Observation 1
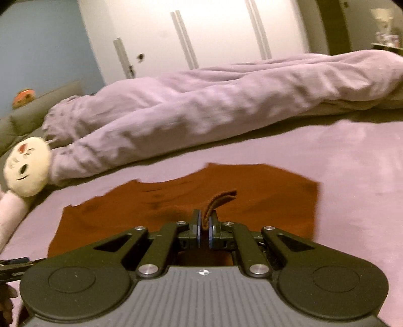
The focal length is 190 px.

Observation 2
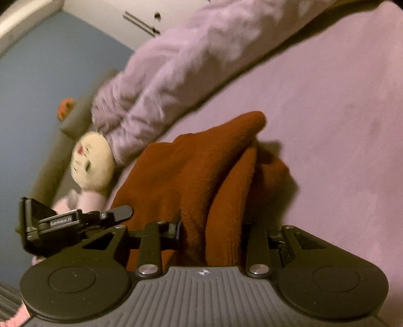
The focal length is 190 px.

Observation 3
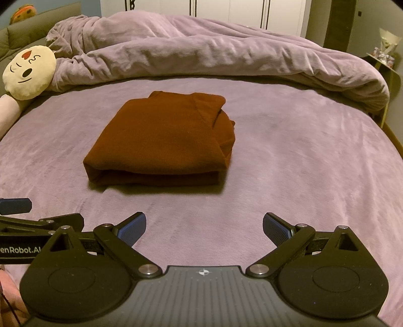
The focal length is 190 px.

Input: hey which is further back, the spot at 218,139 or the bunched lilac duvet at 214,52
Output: The bunched lilac duvet at 214,52.
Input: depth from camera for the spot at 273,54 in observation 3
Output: Roughly 482 millimetres.
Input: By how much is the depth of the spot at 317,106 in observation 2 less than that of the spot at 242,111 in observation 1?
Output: 226 millimetres.
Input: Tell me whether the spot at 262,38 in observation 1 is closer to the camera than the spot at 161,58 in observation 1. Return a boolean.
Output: True
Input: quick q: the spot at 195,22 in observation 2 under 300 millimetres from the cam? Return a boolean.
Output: False
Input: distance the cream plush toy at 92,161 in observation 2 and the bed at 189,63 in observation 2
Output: Roughly 590 millimetres.
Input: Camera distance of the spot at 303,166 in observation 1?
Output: Roughly 290 millimetres.
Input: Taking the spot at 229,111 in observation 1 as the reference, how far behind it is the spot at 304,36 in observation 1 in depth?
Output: Roughly 945 millimetres.
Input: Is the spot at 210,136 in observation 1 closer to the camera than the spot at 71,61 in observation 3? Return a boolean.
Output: True
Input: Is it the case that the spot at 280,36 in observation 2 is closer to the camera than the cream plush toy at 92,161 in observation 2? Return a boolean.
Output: True
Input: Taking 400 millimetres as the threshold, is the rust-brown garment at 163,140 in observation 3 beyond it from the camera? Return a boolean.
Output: False
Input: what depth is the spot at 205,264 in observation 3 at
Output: Roughly 198 millimetres.
